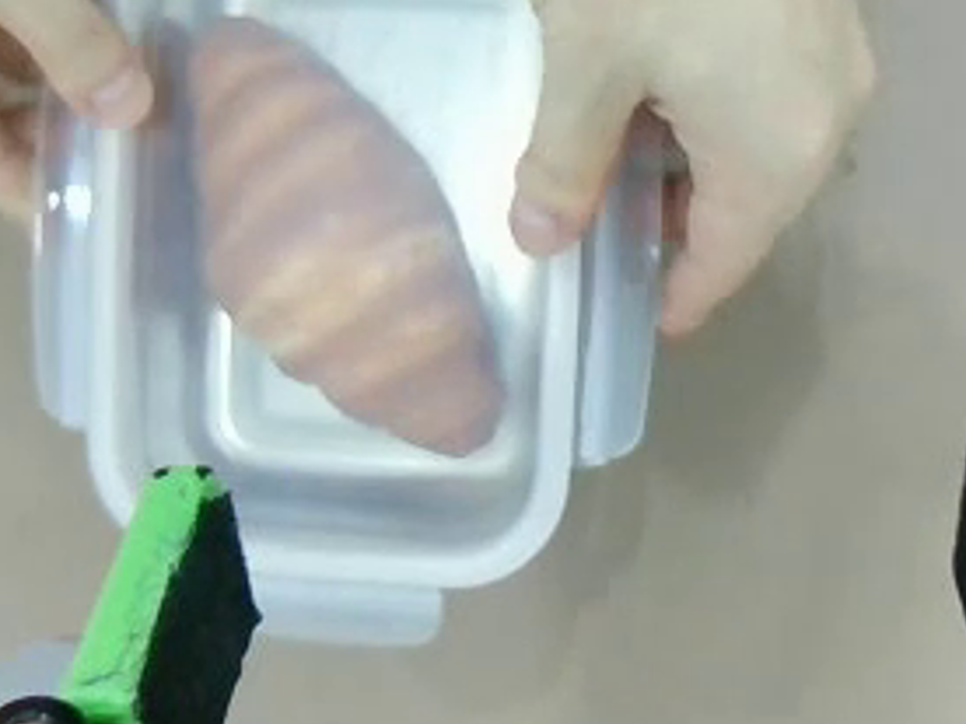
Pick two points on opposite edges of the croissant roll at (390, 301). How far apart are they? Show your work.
Actual size ≈ 11.5 cm
Edge pixels: (197, 108), (501, 412)
Size in the image = √((501 - 197)² + (412 - 108)²) = 430 px
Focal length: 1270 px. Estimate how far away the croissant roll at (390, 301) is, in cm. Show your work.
Distance = focal length × actual size / size in the image = 1270 × 11.5 / 430 = 34.0 cm
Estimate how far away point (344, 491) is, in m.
0.350
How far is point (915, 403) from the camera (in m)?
0.383
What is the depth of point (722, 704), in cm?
38.7
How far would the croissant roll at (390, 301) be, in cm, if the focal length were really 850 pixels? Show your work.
Distance = focal length × actual size / size in the image = 850 × 11.5 / 430 = 22.7 cm
